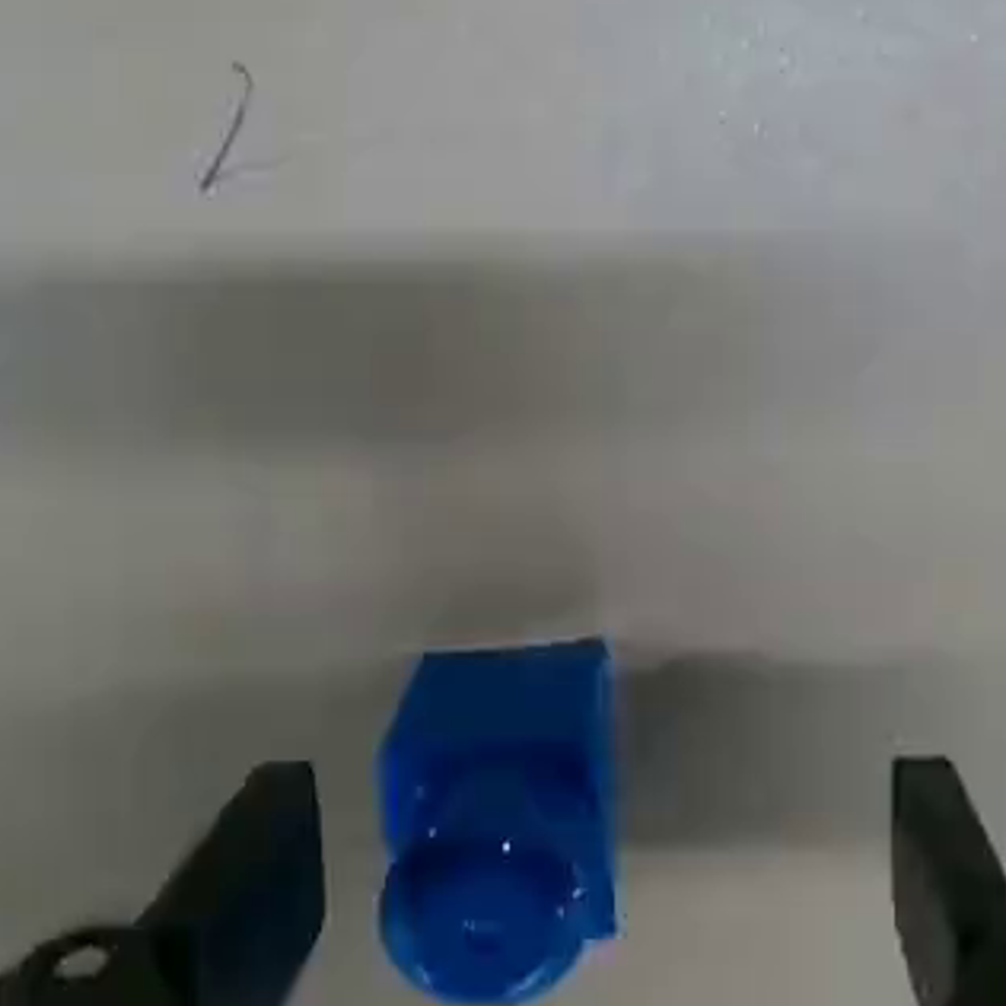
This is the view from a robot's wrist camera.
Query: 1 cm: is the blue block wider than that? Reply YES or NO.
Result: YES
